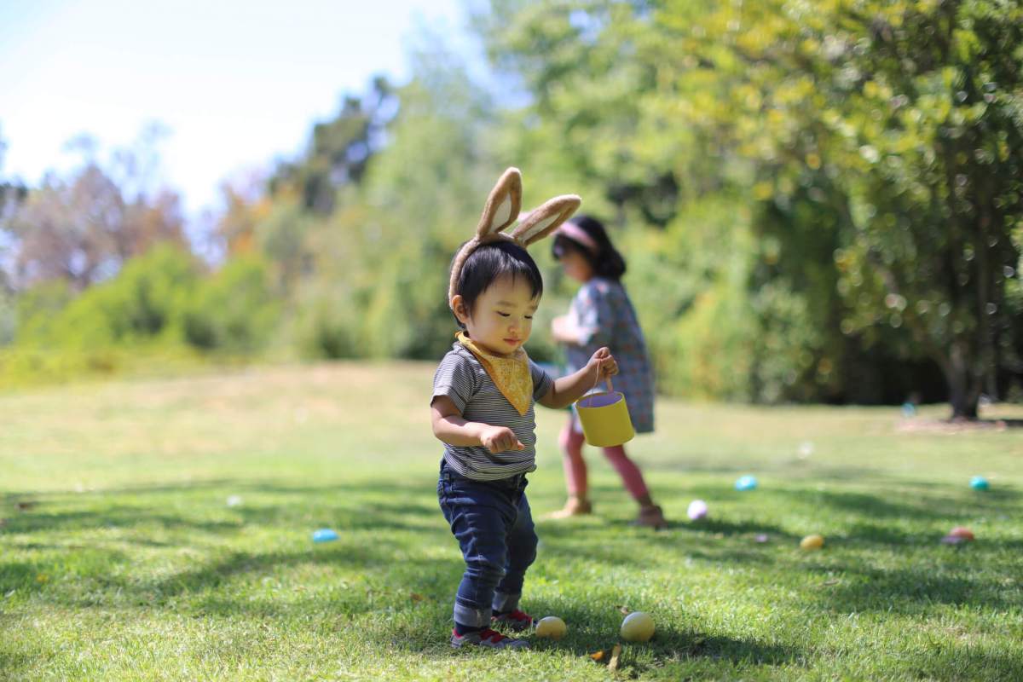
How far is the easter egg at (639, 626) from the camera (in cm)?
303.7
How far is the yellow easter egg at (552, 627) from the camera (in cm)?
314.8
